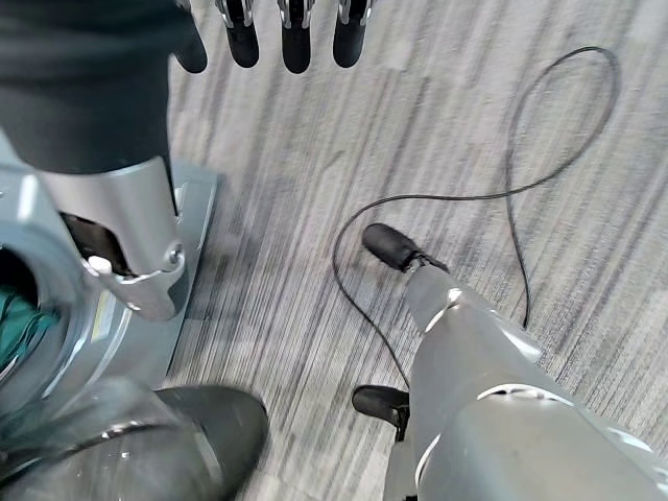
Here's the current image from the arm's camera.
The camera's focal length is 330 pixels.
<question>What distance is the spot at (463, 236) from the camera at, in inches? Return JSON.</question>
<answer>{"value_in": 24.7}</answer>
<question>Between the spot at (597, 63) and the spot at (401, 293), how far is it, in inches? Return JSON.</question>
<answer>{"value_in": 21.0}</answer>
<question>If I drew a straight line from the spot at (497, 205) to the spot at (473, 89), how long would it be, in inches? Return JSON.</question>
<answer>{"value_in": 8.7}</answer>
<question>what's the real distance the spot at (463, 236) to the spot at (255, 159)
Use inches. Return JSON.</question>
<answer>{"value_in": 17.9}</answer>
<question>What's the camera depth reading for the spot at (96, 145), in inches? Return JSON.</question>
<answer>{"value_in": 2.0}</answer>
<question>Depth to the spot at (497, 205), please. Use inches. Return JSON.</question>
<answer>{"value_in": 24.2}</answer>
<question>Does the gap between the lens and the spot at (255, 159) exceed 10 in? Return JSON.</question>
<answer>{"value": true}</answer>
